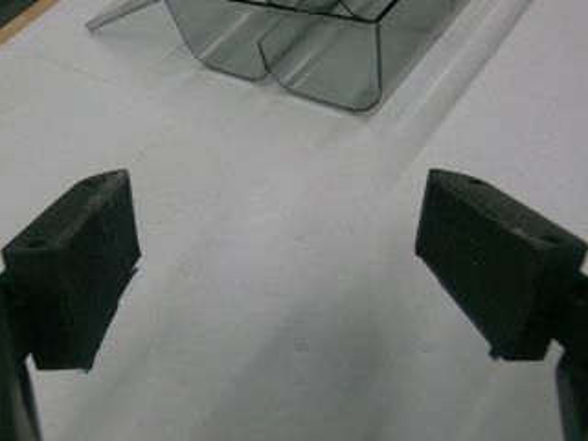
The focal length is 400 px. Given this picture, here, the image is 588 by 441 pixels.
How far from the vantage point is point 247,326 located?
133 millimetres

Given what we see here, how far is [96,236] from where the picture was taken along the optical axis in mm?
82

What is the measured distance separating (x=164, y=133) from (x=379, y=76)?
10.9cm

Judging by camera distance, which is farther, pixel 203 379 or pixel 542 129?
pixel 542 129

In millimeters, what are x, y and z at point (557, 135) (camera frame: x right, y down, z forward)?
(93, -30, 150)

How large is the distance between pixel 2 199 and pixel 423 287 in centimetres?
20.9

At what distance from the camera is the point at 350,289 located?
133 millimetres

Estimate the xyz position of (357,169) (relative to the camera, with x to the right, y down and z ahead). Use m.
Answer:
(0.025, -0.020, 0.160)

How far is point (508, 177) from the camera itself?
14.5 cm

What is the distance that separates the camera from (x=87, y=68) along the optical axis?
253 millimetres

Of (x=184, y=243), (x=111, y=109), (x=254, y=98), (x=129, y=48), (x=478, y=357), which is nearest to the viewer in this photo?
(x=478, y=357)

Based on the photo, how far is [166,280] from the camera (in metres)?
0.149

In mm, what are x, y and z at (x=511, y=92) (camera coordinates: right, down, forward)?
(86, -51, 165)

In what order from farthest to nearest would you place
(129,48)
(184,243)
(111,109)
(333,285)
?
1. (129,48)
2. (111,109)
3. (184,243)
4. (333,285)

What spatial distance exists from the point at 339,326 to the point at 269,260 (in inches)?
1.37

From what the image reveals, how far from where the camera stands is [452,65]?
181 millimetres

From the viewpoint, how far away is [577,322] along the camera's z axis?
0.071 meters

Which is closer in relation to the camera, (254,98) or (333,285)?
(333,285)

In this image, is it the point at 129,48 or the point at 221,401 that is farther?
the point at 129,48

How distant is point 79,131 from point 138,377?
152 millimetres

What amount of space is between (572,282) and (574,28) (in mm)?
153

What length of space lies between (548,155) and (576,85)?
0.123 feet

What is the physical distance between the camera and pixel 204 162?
0.180 m
